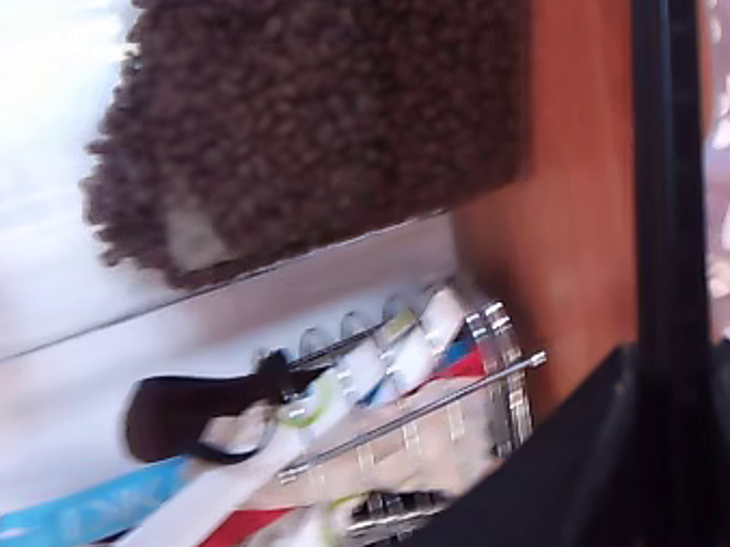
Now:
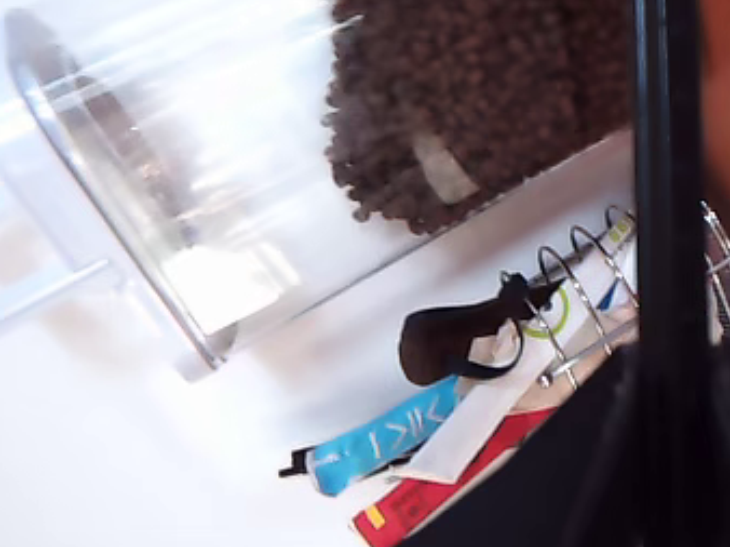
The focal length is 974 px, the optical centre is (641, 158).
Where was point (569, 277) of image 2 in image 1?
[333, 366]
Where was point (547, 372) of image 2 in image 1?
[291, 467]
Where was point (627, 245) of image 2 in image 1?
[404, 339]
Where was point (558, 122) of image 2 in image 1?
[361, 193]
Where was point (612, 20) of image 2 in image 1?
[441, 101]
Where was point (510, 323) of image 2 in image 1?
[259, 405]
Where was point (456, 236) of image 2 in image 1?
[214, 301]
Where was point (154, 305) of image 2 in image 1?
out of view
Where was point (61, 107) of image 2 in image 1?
out of view
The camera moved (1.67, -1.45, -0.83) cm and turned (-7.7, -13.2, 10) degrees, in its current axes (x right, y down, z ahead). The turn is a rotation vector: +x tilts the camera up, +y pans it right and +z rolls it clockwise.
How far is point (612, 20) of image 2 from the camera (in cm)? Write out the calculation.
Match in image 1: (441, 101)
Lens distortion: small
With the camera's turn undone = (441, 101) rotated by (7.7, 13.2, -10) degrees = (648, -13)
Disparity in x = 648 - 612 = 36 px
Pixels from centre = 648 - 641 = 7 px
Depth = (focal length · move right - pixels from centre · move ahead) / disparity = (974 · 1.67 - 7 · (-0.83)) / 36 = (1626.58 - (-5.81)) / 36 = 1632.39 / 36 = 45.3 cm
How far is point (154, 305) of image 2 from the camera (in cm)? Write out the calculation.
Match in image 1: out of view, so can't triangulate
Depth by eye ≈ 38.1 cm
